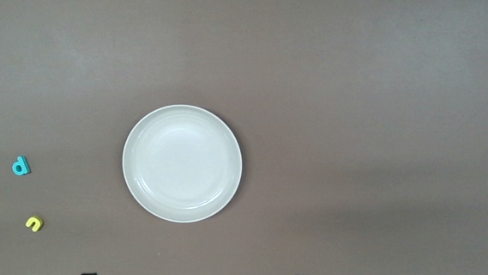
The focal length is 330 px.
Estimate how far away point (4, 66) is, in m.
0.55
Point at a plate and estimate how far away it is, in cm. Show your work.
Position in the image: (182, 160)
Edges: (123, 163), (241, 163)
Size in pixels = 241 - 123 = 118 px
Real size ≈ 19.8 cm
Distance from the camera = focal length * real size / size in pixels = 330 * 19.8 / 118 = 55.4 cm
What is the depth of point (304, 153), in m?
0.56
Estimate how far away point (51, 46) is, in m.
0.55
